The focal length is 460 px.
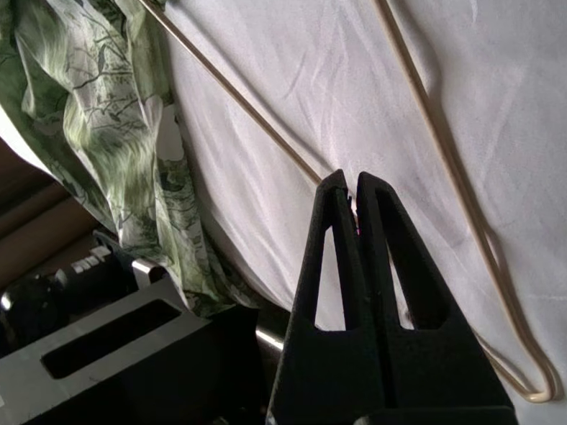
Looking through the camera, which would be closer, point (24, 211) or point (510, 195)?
point (510, 195)

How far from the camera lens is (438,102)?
147 mm

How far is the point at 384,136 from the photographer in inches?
6.89

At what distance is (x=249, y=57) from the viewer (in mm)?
210

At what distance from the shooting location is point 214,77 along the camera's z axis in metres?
0.232

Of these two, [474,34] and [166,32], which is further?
[166,32]

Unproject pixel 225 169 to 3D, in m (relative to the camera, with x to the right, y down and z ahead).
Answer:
(-0.035, -0.027, 0.290)

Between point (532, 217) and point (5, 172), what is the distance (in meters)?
1.491

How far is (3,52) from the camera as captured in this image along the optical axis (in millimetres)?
388

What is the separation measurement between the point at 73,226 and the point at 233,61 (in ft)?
4.431

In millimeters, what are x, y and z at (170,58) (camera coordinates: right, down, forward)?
(-63, -86, 263)

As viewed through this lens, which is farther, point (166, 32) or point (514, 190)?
point (166, 32)

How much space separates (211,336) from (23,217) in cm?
108.1

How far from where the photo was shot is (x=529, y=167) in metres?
0.136

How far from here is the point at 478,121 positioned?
14.0cm

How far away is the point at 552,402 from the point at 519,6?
16.8 cm

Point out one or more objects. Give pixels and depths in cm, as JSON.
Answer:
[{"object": "shirt", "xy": [95, 88], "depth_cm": 33.1}]

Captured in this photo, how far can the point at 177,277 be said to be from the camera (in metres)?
0.456
